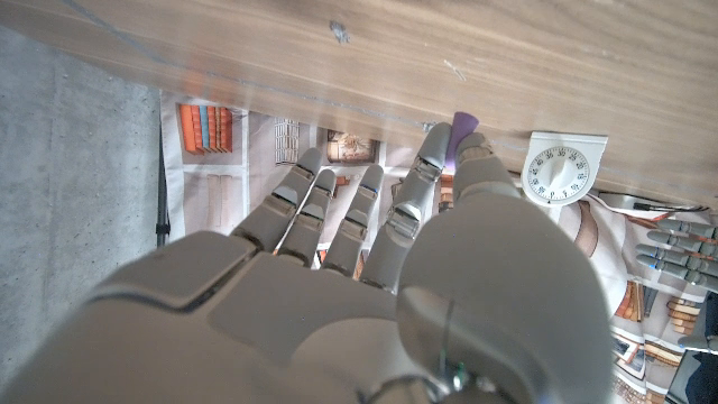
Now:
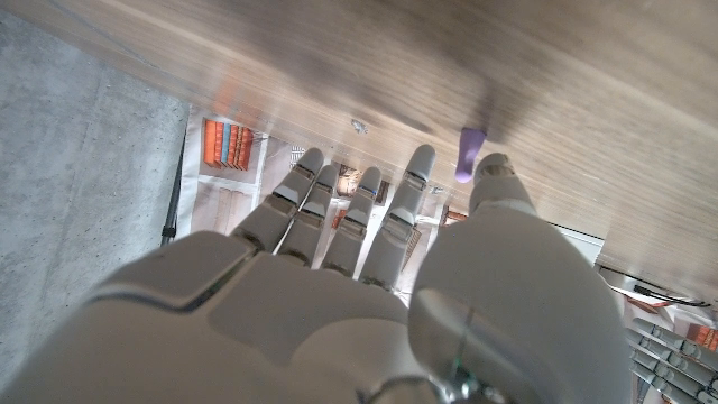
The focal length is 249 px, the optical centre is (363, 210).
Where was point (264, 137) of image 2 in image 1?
[243, 114]
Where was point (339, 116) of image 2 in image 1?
[316, 23]
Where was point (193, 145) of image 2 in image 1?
[171, 134]
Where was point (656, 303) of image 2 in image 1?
[656, 217]
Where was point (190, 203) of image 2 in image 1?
[179, 196]
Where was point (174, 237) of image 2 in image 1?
[169, 234]
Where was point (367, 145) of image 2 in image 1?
[351, 72]
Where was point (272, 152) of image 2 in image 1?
[254, 128]
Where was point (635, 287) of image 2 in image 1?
[635, 205]
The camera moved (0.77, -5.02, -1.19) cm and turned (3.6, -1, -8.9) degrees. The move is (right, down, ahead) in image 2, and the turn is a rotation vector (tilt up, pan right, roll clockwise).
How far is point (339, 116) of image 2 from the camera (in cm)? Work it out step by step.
Match in image 1: (316, 23)
Lens distortion: small, but non-square pixels can throw off triangulation
Depth by eye ≈ 21.2 cm
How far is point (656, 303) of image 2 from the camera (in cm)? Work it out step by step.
Match in image 1: (656, 217)
Lens distortion: small, but non-square pixels can throw off triangulation
Depth by eye ≈ 69.4 cm
